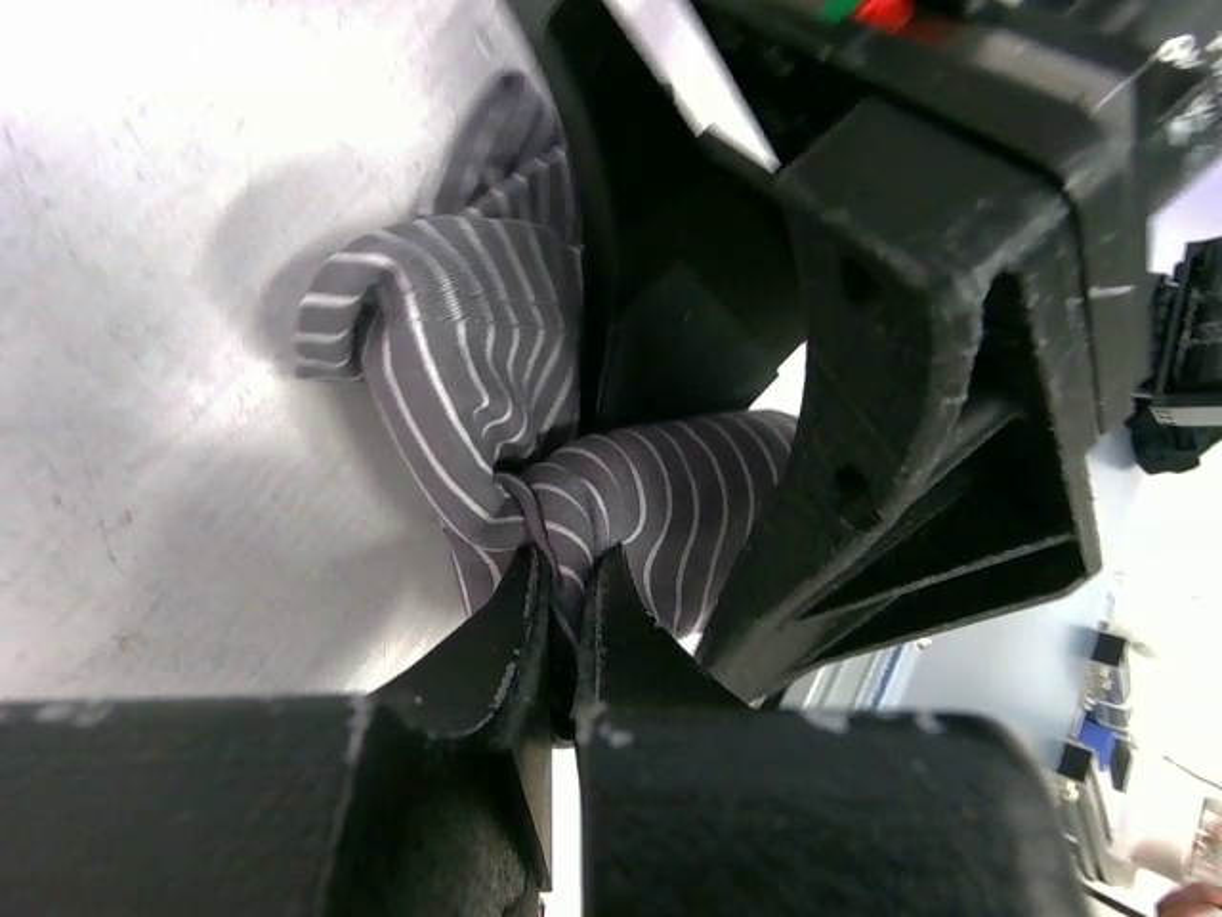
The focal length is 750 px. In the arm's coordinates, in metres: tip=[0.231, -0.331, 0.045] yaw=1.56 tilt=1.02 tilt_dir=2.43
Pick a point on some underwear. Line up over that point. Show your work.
Underwear: at (480, 363)
Going straight down, the gripper lands at: (581, 553)
Error right in the image: about -0.018 m
Error up in the image: about 0.038 m
Image right, in the arm's axes = (cos(yaw), sin(yaw)) = (cos(1.56), sin(1.56)) = (0.011, 1.000)
Image up, in the arm's axes = (-sin(yaw), cos(yaw)) = (-1.000, 0.011)
Move = error right * image right + error up * image up = -0.018 * (0.011, 1.000) + 0.038 * (-1.000, 0.011) = (-0.038, -0.018) m
New position = tip + move = (0.231, -0.331) + (-0.038, -0.018) = (0.193, -0.349) m
Distance to move = sqrt((-0.038)^2 + (-0.018)^2) = 0.042 m
Lined up before moving (within 0.02 m)? 0.042 >= 0.02, so no
